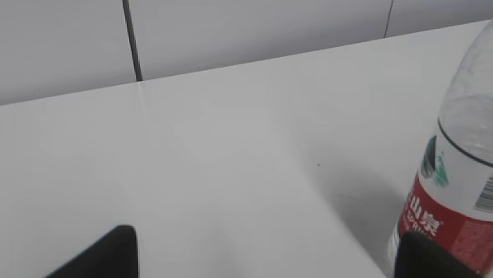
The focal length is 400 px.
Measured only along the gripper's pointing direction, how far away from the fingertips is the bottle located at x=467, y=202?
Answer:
I'd say 0.089 m.
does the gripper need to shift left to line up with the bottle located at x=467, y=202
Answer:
no
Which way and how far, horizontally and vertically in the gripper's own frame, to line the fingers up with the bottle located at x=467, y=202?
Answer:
Shift 0.103 m to the right and 0.032 m down.
